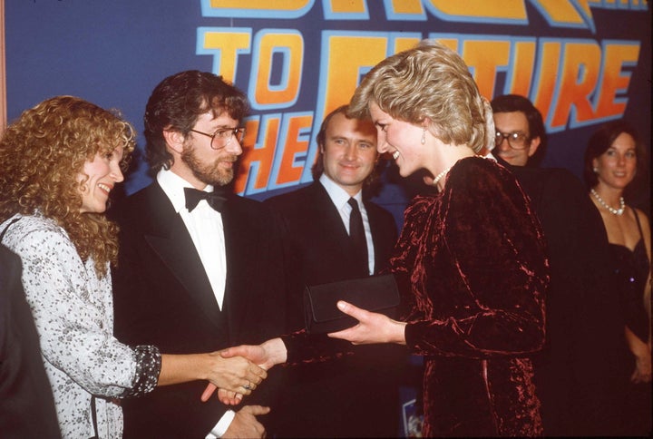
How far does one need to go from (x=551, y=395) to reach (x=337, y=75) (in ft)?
7.52

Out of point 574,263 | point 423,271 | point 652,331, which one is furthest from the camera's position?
point 652,331

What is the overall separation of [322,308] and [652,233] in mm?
2465

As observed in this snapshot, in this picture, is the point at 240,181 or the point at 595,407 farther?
the point at 240,181

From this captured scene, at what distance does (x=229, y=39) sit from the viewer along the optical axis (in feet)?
11.2

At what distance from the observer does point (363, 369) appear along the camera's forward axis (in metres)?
3.38

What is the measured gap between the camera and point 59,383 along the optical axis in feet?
7.24

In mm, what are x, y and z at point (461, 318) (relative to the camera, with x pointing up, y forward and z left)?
(-314, 1969, -425)

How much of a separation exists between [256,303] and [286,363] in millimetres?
296

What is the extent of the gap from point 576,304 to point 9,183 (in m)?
2.22

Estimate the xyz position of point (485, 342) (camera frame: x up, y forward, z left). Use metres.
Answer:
(-0.37, 1.90, -0.48)

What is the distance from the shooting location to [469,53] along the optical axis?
14.2 ft

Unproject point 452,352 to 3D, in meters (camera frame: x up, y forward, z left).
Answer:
(-0.42, 1.97, -0.40)

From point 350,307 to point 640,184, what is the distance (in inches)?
145

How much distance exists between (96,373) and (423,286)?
3.80 ft

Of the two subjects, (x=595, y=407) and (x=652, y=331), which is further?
(x=652, y=331)

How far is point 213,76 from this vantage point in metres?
2.94

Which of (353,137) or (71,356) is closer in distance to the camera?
(71,356)

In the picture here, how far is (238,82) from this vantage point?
137 inches

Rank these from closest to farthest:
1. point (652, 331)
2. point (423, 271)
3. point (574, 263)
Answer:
point (423, 271)
point (574, 263)
point (652, 331)

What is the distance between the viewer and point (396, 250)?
2.46 meters

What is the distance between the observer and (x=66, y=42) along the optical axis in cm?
296

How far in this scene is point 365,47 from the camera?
3.92 m
